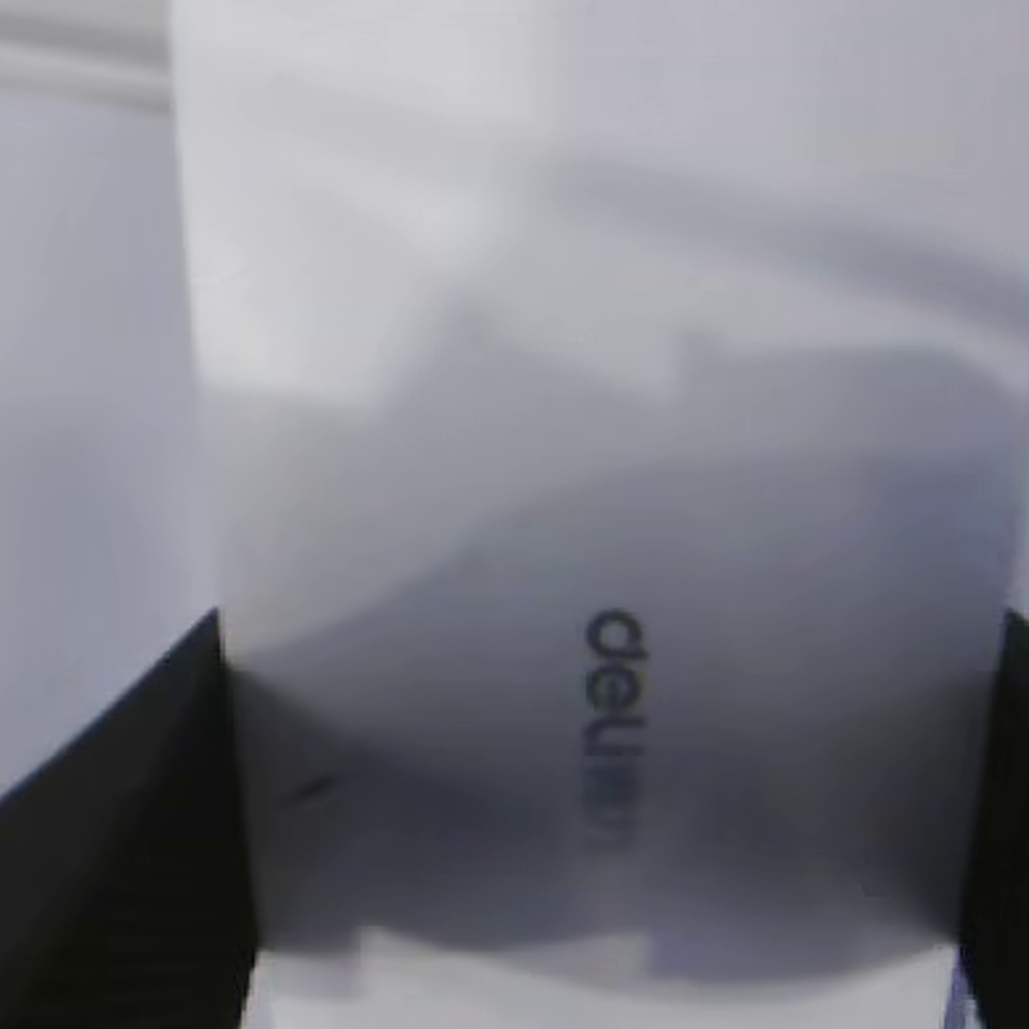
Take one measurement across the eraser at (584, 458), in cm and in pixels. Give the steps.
True size ~ 6.0 cm
Endpoints: (208, 458), (1027, 458)
Size in pixels = 1027 - 208 = 819 px
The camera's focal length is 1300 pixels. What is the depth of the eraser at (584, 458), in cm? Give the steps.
Distance from the camera = focal length * true size / size in pixels = 1300 * 6.0 / 819 = 9.5 cm
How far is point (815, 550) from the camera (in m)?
0.097
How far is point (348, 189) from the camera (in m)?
0.090
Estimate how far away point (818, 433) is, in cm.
9.5
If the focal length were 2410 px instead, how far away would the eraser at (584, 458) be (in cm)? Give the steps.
Distance from the camera = focal length * true size / size in pixels = 2410 * 6.0 / 819 = 17.7 cm
